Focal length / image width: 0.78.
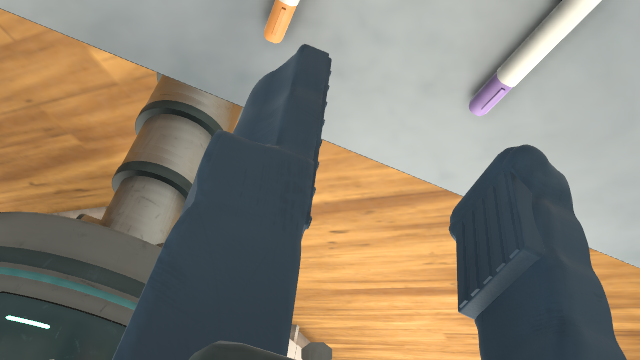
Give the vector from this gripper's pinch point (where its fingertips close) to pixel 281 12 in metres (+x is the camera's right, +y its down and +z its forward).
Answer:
(-0.023, -0.084, 0.173)

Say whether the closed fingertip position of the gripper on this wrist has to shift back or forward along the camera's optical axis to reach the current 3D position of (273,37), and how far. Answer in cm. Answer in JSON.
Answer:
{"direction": "forward", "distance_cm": 19.2}

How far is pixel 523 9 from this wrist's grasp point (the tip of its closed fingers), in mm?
220

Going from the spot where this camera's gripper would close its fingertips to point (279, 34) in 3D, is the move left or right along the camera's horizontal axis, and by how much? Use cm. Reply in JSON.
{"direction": "left", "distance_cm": 2.6}

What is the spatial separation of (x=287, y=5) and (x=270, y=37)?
2.9 cm

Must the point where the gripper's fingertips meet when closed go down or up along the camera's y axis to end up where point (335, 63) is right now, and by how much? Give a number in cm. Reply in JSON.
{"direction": "up", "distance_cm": 6.2}

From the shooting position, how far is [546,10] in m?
0.306

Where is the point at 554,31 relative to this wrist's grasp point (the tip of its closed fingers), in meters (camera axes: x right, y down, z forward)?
(0.142, -0.066, 0.152)

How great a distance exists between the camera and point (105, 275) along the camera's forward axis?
1.517 feet

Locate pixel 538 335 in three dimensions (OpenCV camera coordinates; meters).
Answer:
(0.045, 0.032, 0.103)

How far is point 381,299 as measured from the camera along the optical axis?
238.0 cm

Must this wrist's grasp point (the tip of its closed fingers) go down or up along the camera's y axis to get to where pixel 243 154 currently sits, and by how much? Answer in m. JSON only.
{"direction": "down", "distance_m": 0.019}

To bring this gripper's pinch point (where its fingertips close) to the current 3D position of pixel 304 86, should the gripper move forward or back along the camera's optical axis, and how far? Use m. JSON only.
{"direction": "back", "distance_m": 0.029}

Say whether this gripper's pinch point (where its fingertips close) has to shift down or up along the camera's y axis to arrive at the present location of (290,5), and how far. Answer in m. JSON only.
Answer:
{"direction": "up", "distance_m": 0.088}

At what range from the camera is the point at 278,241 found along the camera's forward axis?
0.256 feet

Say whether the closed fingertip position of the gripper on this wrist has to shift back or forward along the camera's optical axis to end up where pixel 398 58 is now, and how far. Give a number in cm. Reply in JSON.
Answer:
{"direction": "forward", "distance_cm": 20.5}

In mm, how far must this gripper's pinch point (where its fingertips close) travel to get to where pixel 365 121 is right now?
264

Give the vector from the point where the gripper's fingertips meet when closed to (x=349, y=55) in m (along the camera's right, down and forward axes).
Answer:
(0.023, -0.066, 0.210)
